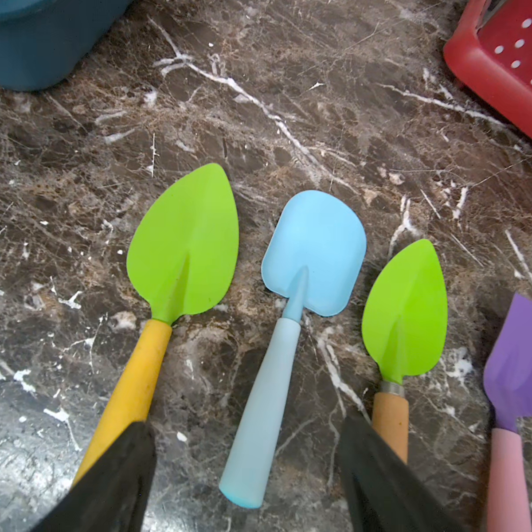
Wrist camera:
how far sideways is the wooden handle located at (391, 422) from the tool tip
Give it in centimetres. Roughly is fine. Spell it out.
nine centimetres to the right
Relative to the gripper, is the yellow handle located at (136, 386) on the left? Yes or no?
yes
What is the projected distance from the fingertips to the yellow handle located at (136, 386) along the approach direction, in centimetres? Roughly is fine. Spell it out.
six centimetres
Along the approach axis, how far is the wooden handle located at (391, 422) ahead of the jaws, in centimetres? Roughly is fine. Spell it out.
seven centimetres
